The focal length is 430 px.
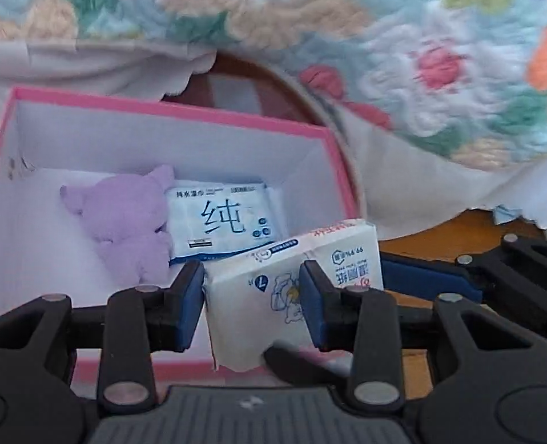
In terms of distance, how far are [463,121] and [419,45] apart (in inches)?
3.53

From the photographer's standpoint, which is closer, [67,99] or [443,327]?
[443,327]

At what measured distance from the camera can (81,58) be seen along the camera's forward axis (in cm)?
33.4

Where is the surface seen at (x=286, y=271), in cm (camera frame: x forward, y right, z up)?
(14.9, 0.5, -1.7)

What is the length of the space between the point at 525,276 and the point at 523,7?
210 millimetres

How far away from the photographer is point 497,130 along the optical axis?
35.0cm

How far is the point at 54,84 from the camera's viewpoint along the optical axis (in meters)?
0.34

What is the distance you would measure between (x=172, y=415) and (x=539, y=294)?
0.14 metres

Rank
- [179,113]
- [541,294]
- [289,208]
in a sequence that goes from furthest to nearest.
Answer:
1. [289,208]
2. [179,113]
3. [541,294]

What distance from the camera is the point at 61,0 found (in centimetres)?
28.2

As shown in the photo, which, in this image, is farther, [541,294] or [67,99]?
[67,99]

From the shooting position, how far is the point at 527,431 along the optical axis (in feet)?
0.17

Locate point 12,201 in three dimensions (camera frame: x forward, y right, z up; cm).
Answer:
(31.9, -22.5, 1.2)

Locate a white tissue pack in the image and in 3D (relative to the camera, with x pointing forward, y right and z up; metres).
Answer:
(273, 281), at (0.147, 0.000, -0.020)

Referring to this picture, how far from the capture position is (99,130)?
328 mm

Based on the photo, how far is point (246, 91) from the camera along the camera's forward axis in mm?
421

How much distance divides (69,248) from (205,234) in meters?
0.12

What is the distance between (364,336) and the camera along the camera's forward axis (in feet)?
0.27
